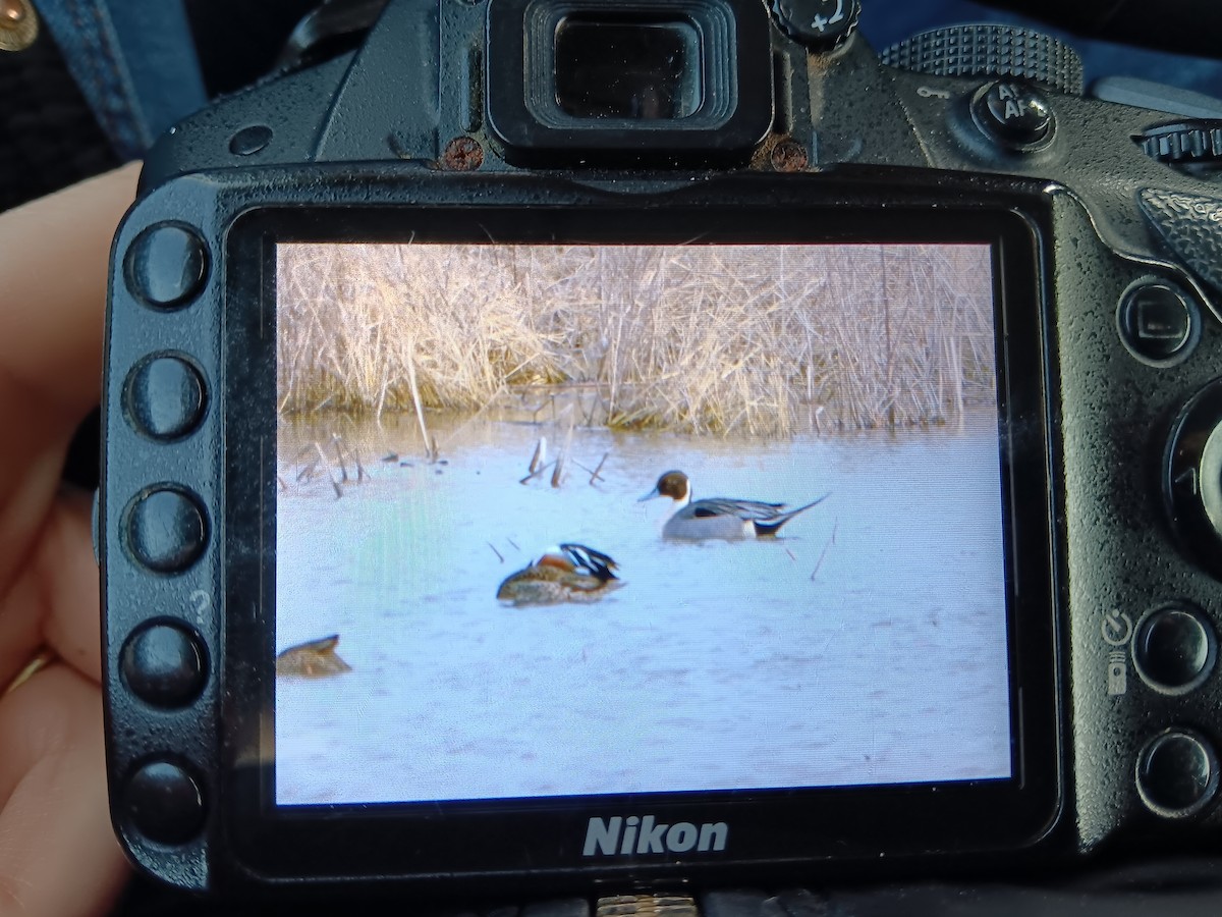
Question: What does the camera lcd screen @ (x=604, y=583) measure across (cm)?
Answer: 6.1cm

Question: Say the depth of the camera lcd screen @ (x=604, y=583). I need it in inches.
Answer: 5.3in

